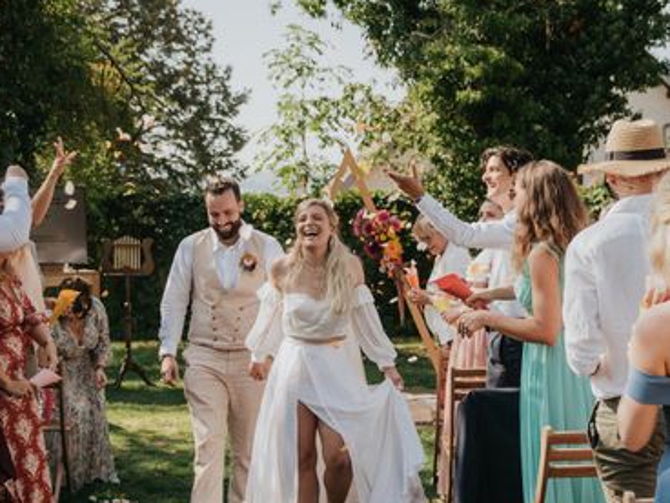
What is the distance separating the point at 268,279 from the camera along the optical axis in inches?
276

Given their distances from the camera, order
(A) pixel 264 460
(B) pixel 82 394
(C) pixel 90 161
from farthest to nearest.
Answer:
(C) pixel 90 161 > (B) pixel 82 394 > (A) pixel 264 460

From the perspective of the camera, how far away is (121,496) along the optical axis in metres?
8.22

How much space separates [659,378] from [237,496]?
4.81 metres

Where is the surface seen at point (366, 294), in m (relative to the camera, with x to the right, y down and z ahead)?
(0.20, 0.27, 6.84)

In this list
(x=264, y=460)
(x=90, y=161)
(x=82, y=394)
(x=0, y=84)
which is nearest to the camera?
(x=264, y=460)

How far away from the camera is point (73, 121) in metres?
17.7

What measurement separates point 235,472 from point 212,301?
118cm

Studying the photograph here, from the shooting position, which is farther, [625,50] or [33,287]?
[625,50]

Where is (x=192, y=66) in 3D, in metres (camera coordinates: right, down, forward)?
(-5.23, -6.73, 39.99)

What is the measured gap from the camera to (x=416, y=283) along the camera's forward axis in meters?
7.44

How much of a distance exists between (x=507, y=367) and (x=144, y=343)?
48.7ft

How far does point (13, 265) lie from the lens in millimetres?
6225

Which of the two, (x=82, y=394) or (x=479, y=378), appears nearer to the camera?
(x=479, y=378)

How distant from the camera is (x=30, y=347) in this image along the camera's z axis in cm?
650

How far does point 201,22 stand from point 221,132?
404cm

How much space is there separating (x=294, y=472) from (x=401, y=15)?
16674 mm

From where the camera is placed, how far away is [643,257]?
4453 millimetres

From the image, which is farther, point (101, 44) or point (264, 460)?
point (101, 44)

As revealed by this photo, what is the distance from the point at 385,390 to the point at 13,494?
2.30 meters

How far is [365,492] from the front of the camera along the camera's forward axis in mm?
6478

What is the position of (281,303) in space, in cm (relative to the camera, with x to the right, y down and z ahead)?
(-34, 32, 679)

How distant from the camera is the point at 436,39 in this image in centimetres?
2148
